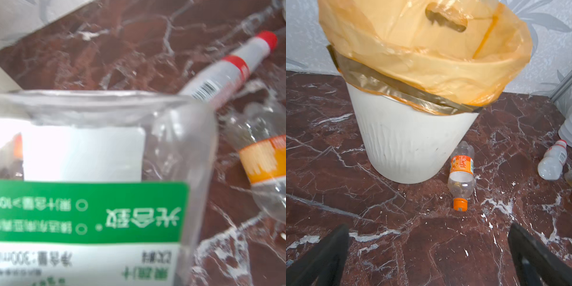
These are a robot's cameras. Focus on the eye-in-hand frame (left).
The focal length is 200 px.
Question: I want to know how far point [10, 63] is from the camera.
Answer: 0.492 m

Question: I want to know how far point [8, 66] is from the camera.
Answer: 0.490 m

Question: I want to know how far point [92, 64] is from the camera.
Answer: 0.435 m

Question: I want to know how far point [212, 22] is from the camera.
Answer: 0.412 m

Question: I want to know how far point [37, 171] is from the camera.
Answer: 0.044 m

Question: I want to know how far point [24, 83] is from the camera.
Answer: 0.460 m

